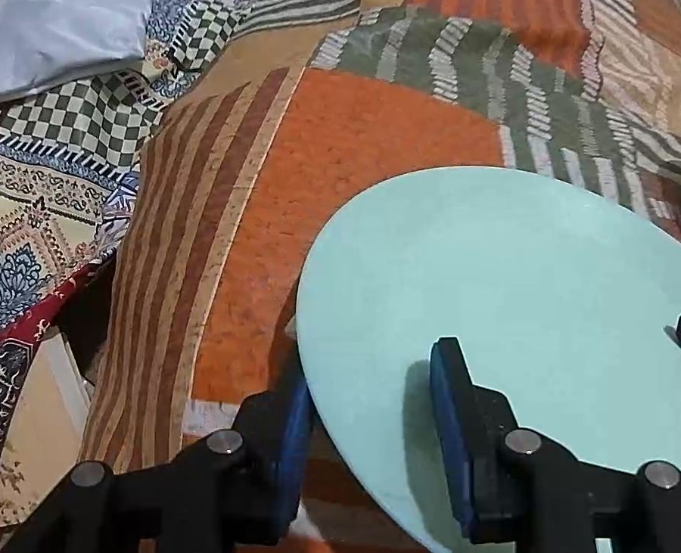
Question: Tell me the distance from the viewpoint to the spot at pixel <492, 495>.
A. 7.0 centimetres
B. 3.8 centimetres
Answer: A

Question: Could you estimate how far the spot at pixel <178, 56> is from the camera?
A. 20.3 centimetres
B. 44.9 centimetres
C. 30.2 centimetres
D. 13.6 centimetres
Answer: B

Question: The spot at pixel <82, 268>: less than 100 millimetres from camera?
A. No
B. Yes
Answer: A

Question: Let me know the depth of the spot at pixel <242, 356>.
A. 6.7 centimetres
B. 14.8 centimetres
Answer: B

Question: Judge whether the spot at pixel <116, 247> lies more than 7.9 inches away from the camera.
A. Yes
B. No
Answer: A

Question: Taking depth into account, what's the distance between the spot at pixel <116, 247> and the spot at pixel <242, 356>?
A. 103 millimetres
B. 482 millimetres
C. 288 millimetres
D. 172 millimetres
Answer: D

